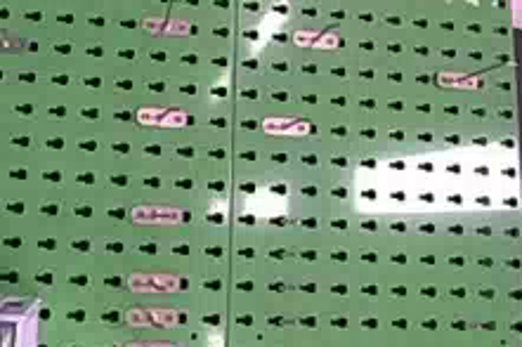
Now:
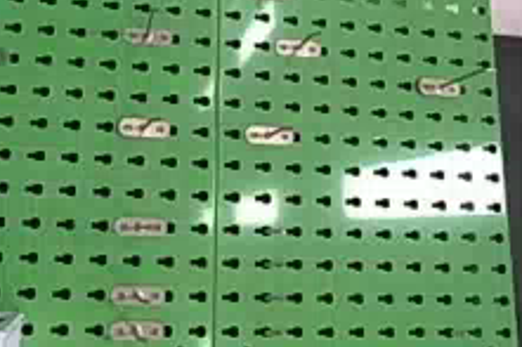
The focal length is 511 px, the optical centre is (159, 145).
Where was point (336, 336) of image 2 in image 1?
[349, 326]
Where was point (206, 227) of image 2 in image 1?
[222, 217]
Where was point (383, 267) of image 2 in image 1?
[397, 260]
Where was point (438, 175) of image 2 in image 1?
[454, 169]
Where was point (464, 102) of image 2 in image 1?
[482, 96]
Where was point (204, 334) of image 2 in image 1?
[218, 321]
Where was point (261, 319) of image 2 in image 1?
[274, 309]
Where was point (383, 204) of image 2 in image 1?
[399, 197]
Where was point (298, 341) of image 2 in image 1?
[311, 331]
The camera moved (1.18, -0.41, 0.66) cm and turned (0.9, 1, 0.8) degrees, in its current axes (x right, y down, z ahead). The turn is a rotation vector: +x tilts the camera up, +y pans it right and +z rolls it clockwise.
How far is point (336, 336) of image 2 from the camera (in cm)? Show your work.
In image 1: (349, 326)
Lens distortion: small
Without the rotation = (349, 326) rotated by (-0.9, -1, -0.8) degrees = (343, 331)
Shift in x = 343 - 336 = 7 px, too small to triangulate
Depth ≈ 77.0 cm
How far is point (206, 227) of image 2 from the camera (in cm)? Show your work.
In image 1: (222, 217)
Lens distortion: small
Without the rotation = (222, 217) rotated by (-0.9, -1, -0.8) degrees = (214, 224)
Shift in x = 214 - 206 = 8 px, too small to triangulate
Depth ≈ 78.5 cm
